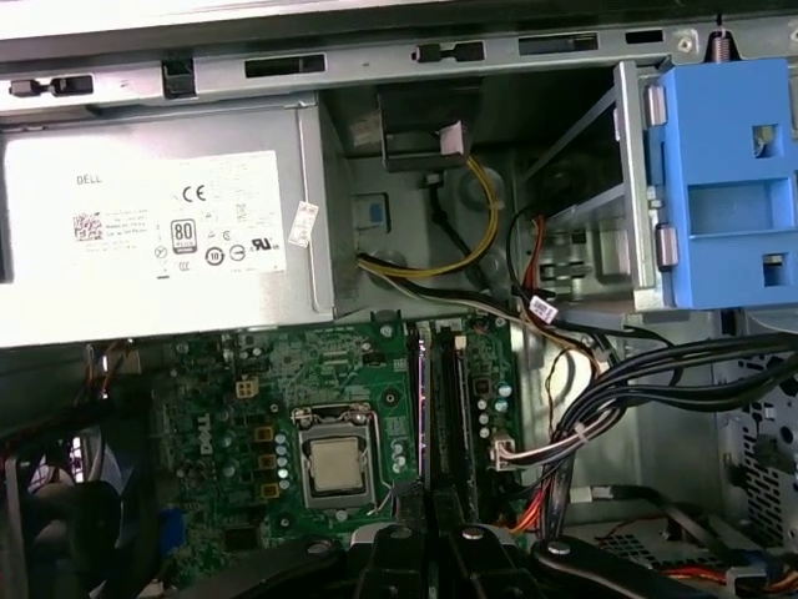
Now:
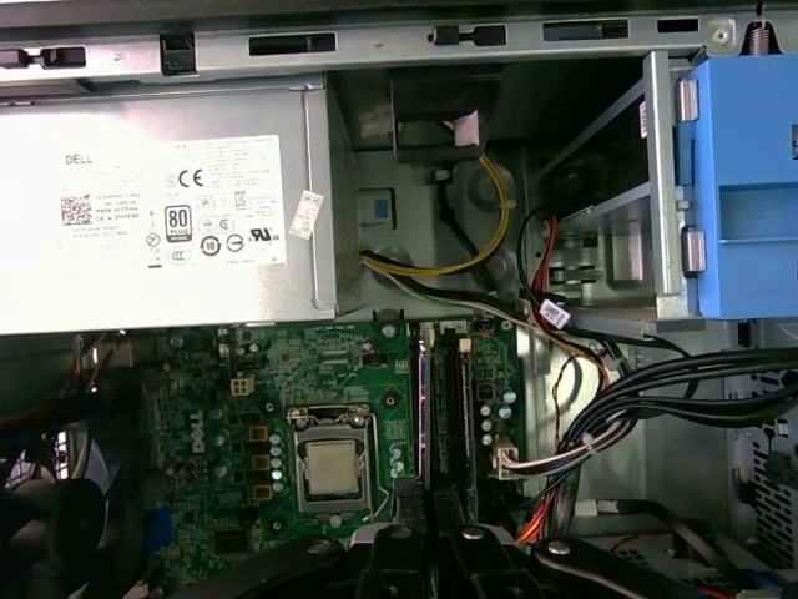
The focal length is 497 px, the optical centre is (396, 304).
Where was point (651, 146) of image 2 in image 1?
[623, 149]
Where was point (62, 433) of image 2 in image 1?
[77, 439]
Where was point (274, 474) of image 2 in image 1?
[281, 473]
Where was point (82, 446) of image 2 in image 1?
[97, 450]
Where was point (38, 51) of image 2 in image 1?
[48, 81]
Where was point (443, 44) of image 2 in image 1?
[425, 61]
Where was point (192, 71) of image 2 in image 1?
[192, 94]
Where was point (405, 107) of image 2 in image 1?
[393, 121]
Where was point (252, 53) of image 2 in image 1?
[248, 75]
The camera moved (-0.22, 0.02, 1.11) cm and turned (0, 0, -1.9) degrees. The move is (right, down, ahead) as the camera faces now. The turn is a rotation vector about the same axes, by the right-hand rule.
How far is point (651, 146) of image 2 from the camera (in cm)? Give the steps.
Same point in image 1: (623, 149)
Lens distortion: small
With the camera's turn undone = (623, 149) rotated by (0, 0, 1.9) degrees = (628, 157)
Shift in x = 628 - 651 = -23 px
Pixels from centre = 628 - 396 = 232 px
Depth = (focal length · move right - pixels from centre · move ahead) / shift = (497 · (-0.22) - 232 · 1.11) / (-23) = (-109.34 - 257.52) / (-23) = -366.86 / (-23) = 16.0 cm
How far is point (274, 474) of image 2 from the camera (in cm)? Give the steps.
Same point in image 1: (281, 473)
Lens distortion: small
With the camera's turn undone = (281, 473) rotated by (0, 0, 1.9) degrees = (275, 469)
Shift in y = 469 - 474 = -5 px, too small to triangulate
Depth by eye ≈ 30.0 cm
